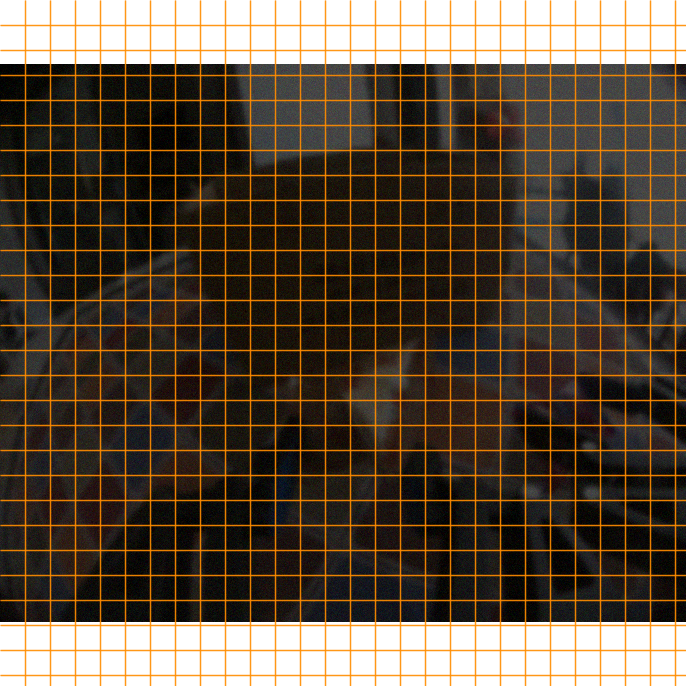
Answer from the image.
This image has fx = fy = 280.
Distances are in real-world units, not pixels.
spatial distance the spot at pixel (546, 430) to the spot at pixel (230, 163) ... 159.2cm.
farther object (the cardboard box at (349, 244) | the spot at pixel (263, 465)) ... The cardboard box at (349, 244).
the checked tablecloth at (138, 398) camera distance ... 23.0cm.
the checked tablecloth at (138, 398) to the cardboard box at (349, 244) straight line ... 25.9cm.
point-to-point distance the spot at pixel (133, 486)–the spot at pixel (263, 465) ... 18.7cm.
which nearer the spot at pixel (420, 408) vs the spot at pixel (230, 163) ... The spot at pixel (420, 408).
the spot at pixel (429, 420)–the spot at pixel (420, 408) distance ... 9.5cm.
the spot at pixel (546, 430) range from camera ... 10.3cm.
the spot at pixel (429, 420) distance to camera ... 18.4cm.
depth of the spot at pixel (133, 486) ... 15.9cm.
